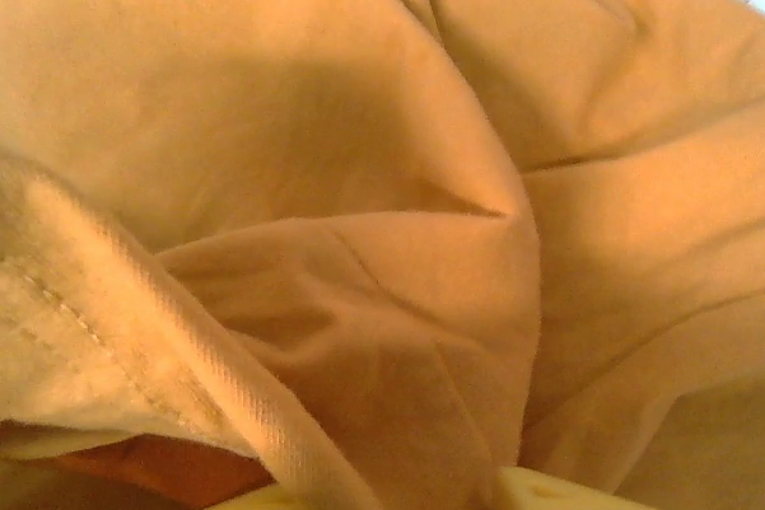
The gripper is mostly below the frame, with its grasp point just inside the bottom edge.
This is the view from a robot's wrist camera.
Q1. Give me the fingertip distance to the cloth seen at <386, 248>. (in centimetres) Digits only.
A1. 5

